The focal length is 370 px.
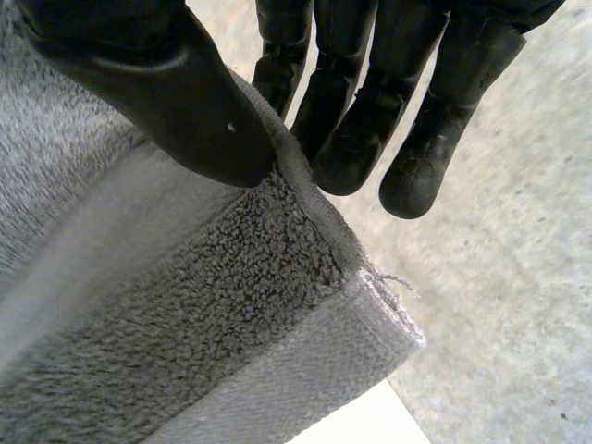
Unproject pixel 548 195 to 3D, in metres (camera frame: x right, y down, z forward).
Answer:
(0.373, -0.034, 0.525)

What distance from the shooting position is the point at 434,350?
0.620 m

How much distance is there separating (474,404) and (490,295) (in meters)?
0.189

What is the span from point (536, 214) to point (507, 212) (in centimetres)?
3.8

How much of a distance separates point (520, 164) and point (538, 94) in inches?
3.95

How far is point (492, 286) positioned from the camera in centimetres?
57.0

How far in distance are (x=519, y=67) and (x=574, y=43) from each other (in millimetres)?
66

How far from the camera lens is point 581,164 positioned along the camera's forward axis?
1.654 feet

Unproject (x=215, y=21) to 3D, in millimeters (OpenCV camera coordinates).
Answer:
(-166, -423, 776)

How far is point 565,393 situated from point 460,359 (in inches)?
5.74

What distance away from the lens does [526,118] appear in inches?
20.82

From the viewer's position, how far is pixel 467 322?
591 mm

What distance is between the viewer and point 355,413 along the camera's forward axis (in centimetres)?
53.7

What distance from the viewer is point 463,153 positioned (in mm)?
572

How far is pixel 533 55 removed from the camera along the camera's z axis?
52.0 cm

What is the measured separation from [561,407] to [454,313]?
196mm

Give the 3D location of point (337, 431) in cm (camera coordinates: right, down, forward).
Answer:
(6.0, 28.6, 48.7)

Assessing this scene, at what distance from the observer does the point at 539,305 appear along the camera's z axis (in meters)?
0.543
